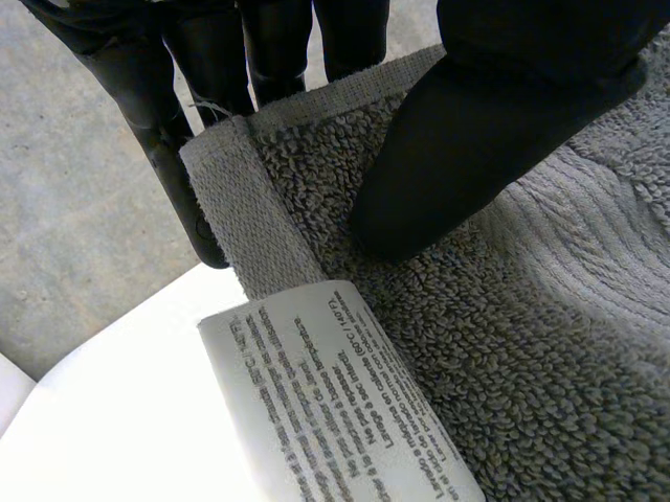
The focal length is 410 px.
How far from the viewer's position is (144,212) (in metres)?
0.47

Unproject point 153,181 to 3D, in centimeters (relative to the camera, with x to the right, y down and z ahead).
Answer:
(-20.8, -8.4, 46.7)

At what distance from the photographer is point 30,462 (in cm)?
29.2

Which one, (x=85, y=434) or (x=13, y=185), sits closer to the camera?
(x=85, y=434)

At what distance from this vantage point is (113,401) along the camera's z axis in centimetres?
30.0

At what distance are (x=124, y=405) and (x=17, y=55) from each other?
0.36m

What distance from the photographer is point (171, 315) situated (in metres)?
0.40

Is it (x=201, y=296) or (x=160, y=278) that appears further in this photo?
(x=160, y=278)

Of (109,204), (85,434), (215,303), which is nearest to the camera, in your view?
(85,434)

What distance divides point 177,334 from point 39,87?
295mm

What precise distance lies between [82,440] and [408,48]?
1.733 feet

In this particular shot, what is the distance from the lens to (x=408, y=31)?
1.680 feet

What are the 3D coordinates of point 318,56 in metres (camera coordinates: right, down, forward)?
(-0.020, -0.235, 0.486)

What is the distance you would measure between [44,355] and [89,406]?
0.728 ft

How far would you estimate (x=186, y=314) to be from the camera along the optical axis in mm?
378

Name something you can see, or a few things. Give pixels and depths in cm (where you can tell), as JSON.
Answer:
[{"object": "white tabletop", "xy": [116, 417], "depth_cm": 27.3}, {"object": "white care label", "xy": [336, 409]}, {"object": "towel", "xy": [525, 346]}]

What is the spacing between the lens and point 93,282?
1.558ft

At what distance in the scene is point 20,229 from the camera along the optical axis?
438 mm
